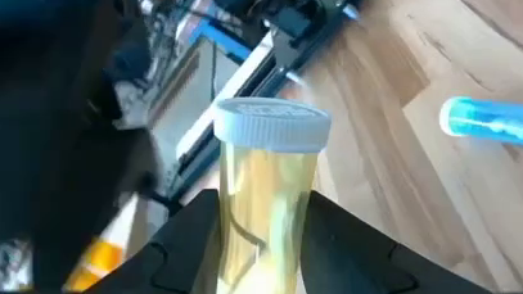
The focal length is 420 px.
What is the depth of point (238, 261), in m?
0.10
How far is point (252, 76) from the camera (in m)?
0.65
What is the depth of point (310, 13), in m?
0.52
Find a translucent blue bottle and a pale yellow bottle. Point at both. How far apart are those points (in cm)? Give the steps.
Translucent blue bottle: at (521, 123), depth ≈ 23.9 cm
Pale yellow bottle: at (271, 130), depth ≈ 8.7 cm
Difference in the image plane ≈ 16.1 cm
Depth difference = 23.9 - 8.7 = 15.2 cm
Distance = √(difference in the image plane² + depth difference²) = √(16.1² + 15.2²) = 22.1 cm
